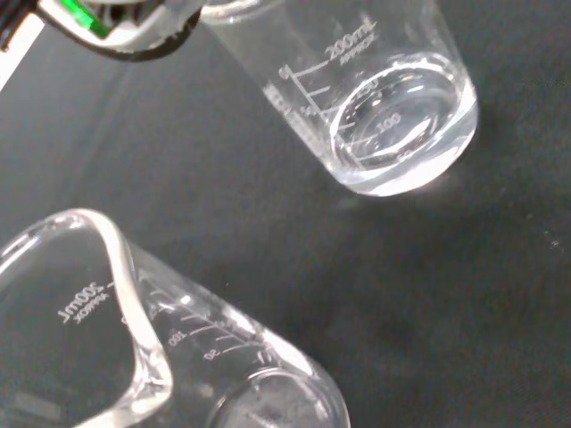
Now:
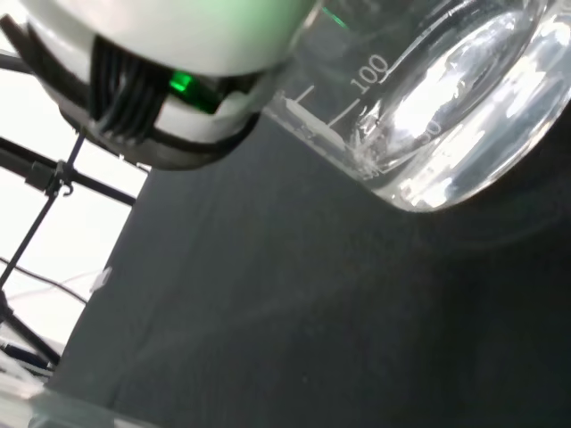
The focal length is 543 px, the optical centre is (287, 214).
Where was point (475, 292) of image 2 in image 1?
[357, 244]
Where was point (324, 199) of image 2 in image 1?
[240, 161]
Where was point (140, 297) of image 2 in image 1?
[16, 209]
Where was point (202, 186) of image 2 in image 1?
[92, 116]
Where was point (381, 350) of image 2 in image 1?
[288, 274]
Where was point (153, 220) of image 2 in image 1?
[21, 135]
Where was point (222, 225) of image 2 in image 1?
[125, 159]
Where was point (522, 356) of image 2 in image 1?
[381, 282]
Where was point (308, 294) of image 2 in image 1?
[226, 231]
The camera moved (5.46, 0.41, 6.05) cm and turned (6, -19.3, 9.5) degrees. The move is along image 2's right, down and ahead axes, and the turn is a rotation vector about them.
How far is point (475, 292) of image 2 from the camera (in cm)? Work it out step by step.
Same point in image 1: (357, 244)
Lens distortion: small
Corrected for the turn = (357, 244) rotated by (-6, 19.3, -9.5) degrees = (571, 278)
Shift in x = 571 - 475 = 96 px
Pixels from centre = 571 - 287 = 284 px
Depth = (focal length · move right - pixels from centre · move ahead) / shift = (543 · 5.46 - 284 · 6.05) / 96 = (2964.78 - 1718.2) / 96 = 1246.58 / 96 = 13.0 cm
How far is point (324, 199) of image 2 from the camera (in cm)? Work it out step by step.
Same point in image 1: (240, 161)
Lens distortion: small
Corrected for the turn = (240, 161) rotated by (-6, 19.3, -9.5) degrees = (421, 211)
Shift in x = 421 - 324 = 97 px
Pixels from centre = 421 - 287 = 134 px
Depth = (focal length · move right - pixels from centre · move ahead) / shift = (543 · 5.46 - 134 · 6.05) / 97 = (2964.78 - 810.7) / 97 = 2154.08 / 97 = 22.2 cm
